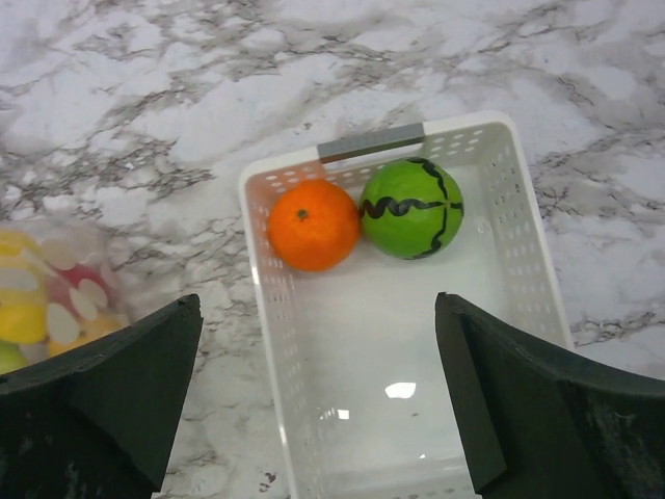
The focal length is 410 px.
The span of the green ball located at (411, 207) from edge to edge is 7.4 centimeters.
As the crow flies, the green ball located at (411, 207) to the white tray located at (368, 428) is 20.1 centimeters.
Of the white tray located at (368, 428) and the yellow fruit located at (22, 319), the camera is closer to the yellow fruit.
